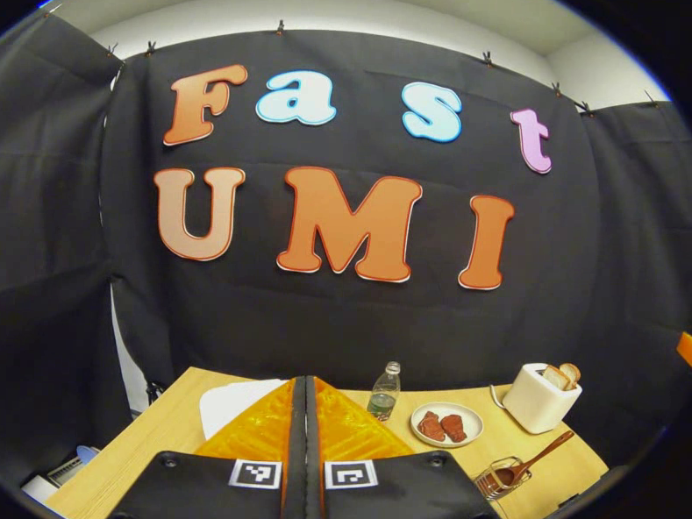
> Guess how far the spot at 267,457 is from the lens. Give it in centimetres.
6.7 centimetres
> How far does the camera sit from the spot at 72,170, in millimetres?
524 millimetres
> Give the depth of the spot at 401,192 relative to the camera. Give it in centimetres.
71.6 centimetres
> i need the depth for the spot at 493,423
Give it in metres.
0.556 metres
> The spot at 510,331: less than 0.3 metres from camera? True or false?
False
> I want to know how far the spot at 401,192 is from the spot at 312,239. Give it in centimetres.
27.6 centimetres
